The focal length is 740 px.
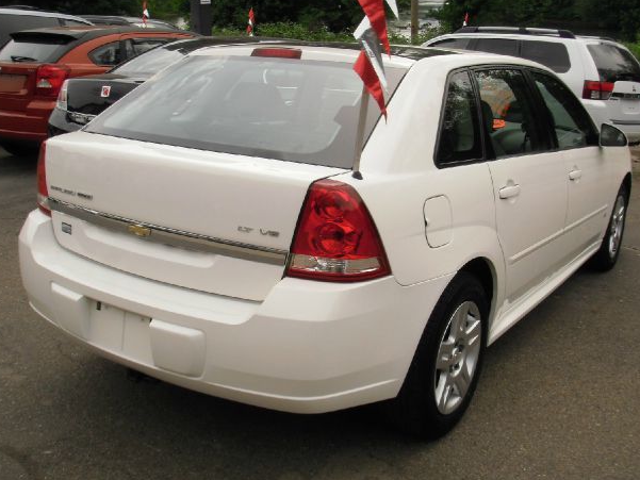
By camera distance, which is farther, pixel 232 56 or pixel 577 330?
pixel 577 330

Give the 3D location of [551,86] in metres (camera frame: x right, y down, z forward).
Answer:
(1.38, -0.92, 4.39)

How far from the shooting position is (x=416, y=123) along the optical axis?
114 inches

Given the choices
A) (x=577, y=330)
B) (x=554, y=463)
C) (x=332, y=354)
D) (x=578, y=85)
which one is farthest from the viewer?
(x=578, y=85)

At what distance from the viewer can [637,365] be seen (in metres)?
3.94

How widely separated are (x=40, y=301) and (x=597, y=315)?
3362 millimetres

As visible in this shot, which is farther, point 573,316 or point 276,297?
point 573,316

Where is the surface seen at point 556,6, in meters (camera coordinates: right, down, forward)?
(19.52, -19.25, 60.69)

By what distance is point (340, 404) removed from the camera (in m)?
2.60

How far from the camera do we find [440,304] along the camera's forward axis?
2.88 meters

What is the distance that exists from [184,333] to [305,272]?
48 cm

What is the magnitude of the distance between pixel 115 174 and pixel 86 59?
6.14 meters

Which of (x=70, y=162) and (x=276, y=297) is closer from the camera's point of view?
(x=276, y=297)

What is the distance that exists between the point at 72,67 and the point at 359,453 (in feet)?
21.6

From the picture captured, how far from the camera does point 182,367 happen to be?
2.62 metres

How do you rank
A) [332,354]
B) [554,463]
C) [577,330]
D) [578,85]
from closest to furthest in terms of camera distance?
[332,354] < [554,463] < [577,330] < [578,85]

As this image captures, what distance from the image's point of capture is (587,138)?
462 centimetres

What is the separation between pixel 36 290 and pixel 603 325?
3280 millimetres

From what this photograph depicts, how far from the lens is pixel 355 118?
288 cm

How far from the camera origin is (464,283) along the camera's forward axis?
9.95ft

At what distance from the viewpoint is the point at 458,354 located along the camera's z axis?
3.16 meters

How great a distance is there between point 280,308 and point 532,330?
2.41m

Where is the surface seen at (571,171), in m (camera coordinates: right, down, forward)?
(1.43, -0.39, 4.19)
